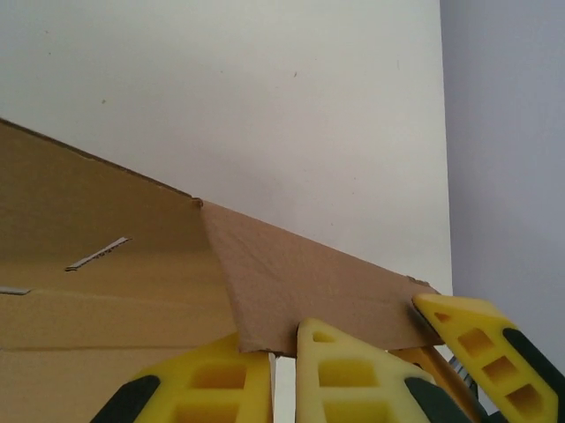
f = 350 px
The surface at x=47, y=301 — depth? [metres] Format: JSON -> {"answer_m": 0.176}
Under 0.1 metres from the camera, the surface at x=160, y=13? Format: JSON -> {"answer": false}
